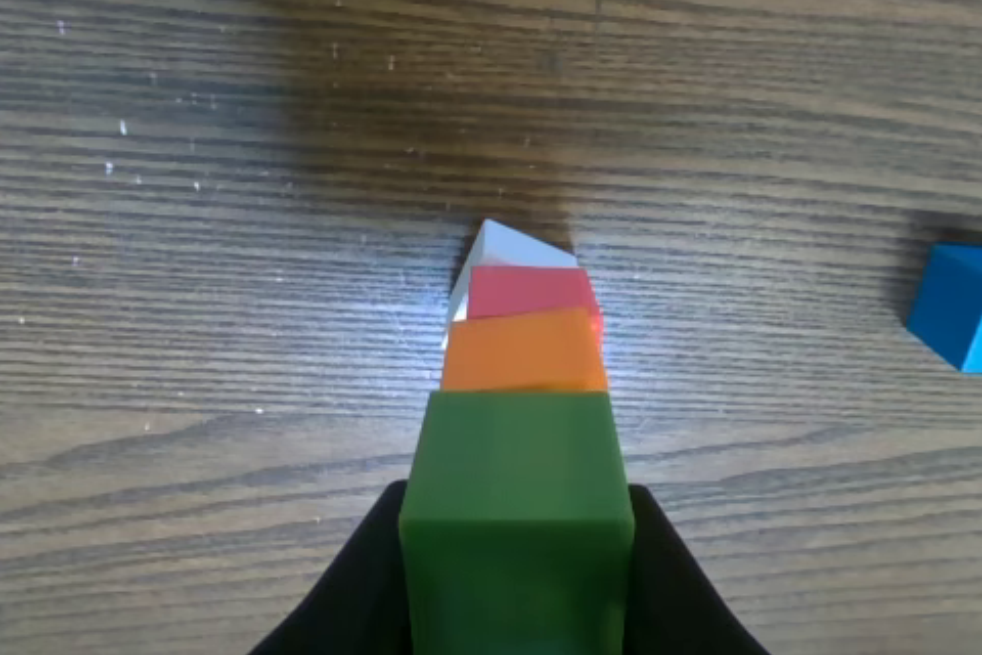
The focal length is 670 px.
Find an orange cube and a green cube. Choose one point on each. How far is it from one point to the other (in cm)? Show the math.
Orange cube: at (522, 351), depth ≈ 11.0 cm
Green cube: at (518, 518), depth ≈ 7.6 cm
Gap across the image ≈ 1.7 cm
Depth gap = 11.0 − 7.6 = 3.4 cm
Distance = √(gap across the image² + depth gap²) = √(1.7² + 3.4²) = 3.8 cm
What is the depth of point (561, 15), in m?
0.15
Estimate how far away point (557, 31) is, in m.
0.15
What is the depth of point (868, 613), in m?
0.23
